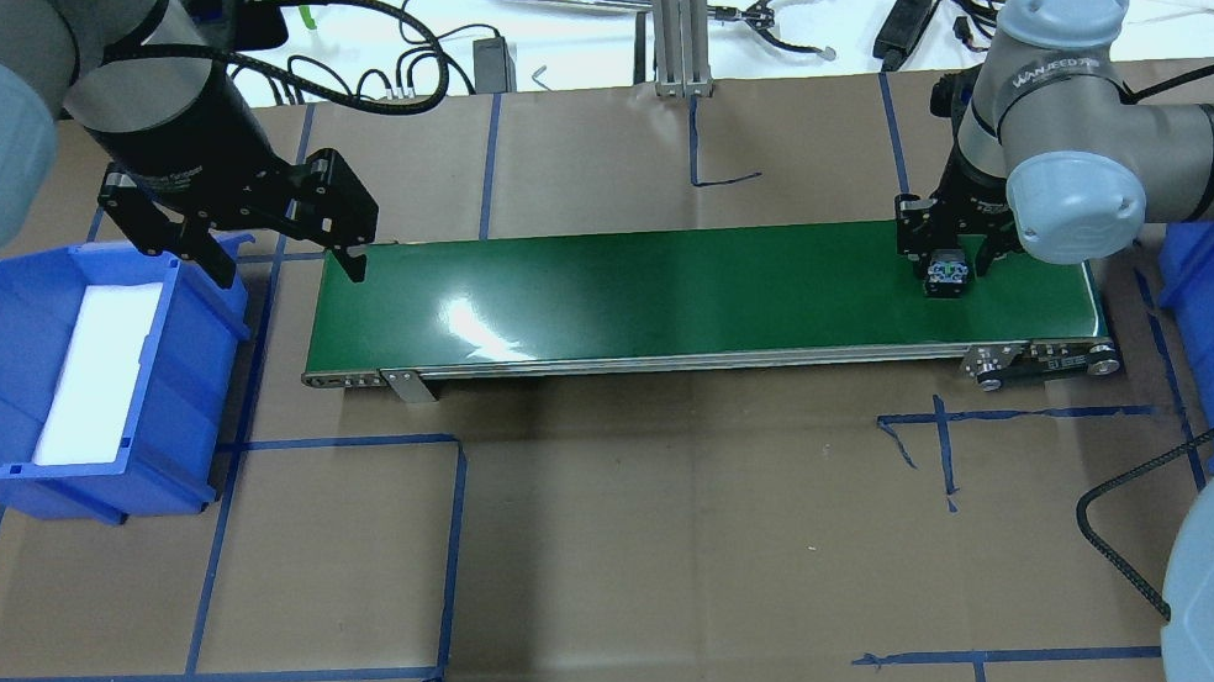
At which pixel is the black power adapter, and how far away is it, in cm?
(495, 68), 120.8 cm
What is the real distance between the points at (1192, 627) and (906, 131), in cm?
86.9
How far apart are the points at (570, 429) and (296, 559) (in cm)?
29.7
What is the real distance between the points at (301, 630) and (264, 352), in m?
0.32
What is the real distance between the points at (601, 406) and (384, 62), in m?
0.68
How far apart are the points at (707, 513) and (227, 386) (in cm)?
53.5
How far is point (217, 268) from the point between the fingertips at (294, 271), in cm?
4.7
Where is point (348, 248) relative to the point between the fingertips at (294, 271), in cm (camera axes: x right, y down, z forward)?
5.0, -0.9, -3.4
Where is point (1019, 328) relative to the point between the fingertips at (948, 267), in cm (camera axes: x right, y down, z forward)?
6.1, 6.5, -2.6
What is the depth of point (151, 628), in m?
0.83
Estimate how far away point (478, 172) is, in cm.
104.1
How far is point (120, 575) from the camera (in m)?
0.86
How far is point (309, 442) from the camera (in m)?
0.91
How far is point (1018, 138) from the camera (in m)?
0.56
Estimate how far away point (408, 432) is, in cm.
90.2
